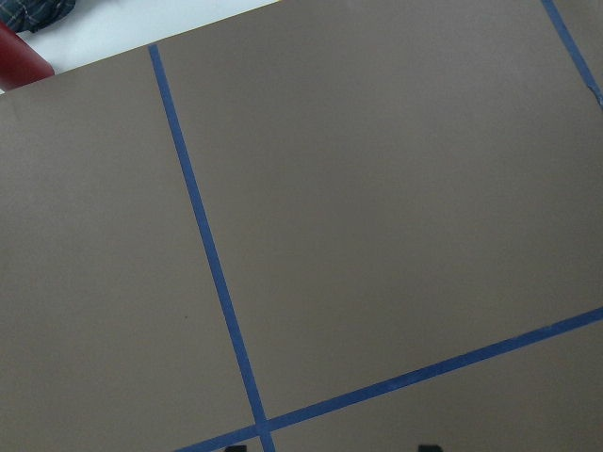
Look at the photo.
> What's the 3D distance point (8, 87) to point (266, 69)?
0.299 metres
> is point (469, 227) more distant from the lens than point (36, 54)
no
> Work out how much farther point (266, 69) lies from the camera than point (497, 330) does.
0.064 metres
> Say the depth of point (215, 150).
0.435 metres
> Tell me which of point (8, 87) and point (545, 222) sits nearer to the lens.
point (545, 222)
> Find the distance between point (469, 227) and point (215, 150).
0.254 metres
